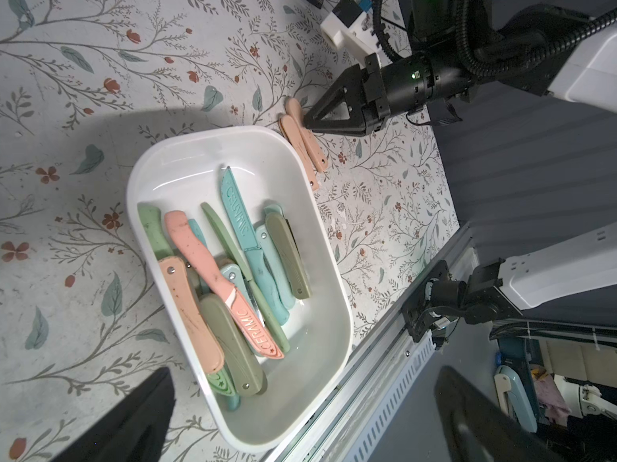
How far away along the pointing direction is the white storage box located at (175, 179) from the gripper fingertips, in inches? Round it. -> 7 inches
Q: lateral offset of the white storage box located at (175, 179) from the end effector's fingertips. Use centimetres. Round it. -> 12 centimetres left
